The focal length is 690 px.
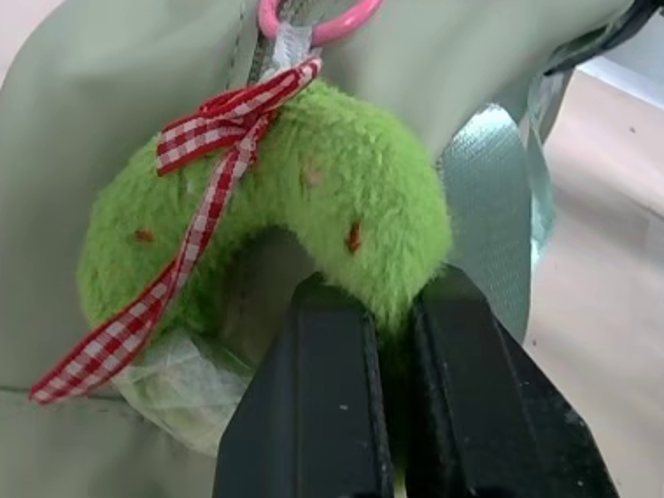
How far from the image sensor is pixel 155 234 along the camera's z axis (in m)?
0.092

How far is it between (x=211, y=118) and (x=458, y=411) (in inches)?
1.92

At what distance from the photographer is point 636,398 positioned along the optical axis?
0.300 metres

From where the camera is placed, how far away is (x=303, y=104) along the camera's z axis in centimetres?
8.8

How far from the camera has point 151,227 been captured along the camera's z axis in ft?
0.300

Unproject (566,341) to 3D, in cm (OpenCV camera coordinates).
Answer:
(10.8, 4.2, 31.9)

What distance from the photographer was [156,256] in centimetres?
9.2

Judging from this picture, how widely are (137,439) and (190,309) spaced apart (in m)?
0.043

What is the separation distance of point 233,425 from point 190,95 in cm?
6.4

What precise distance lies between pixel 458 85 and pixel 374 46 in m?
0.016

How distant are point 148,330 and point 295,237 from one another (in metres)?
0.024

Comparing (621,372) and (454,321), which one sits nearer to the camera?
(454,321)

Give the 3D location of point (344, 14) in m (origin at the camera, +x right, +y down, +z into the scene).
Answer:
(0.002, -0.039, 0.113)

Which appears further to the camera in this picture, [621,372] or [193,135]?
[621,372]

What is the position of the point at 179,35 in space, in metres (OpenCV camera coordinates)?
(-0.027, -0.038, 0.122)

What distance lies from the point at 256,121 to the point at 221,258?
19 millimetres

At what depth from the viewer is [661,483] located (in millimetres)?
264

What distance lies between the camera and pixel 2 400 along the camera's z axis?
0.143m

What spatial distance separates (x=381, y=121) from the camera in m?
0.085

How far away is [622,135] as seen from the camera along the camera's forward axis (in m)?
0.563
